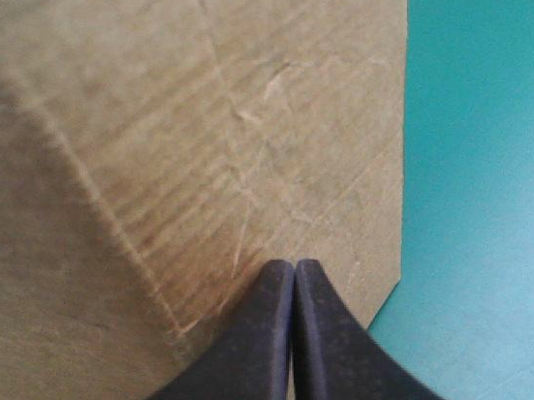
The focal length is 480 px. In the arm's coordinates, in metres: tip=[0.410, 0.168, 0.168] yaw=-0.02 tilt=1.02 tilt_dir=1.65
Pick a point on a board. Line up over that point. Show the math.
Board: pixel (173, 152)
Where the gripper would land: (327, 389)
Error right in the image ≈ -0.012 m
Error up in the image ≈ 0.001 m
Image right, in the arm's axes = (cos(yaw), sin(yaw)) = (cos(-0.02), sin(-0.02)) = (1.000, -0.020)
Image up, in the arm's axes = (-sin(yaw), cos(yaw)) = (0.020, 1.000)
Move = error right · image right + error up · image up = -0.012 · (1.000, -0.020) + 0.001 · (0.020, 1.000) = (-0.012, 0.001) m
Target = tip + move = (0.410, 0.168) + (-0.012, 0.001) = (0.398, 0.169) m
Distance to move = √((-0.012)² + 0.001²) = 0.012 m
Lined up before moving (within 0.02 m)? 0.012 < 0.02, so yes
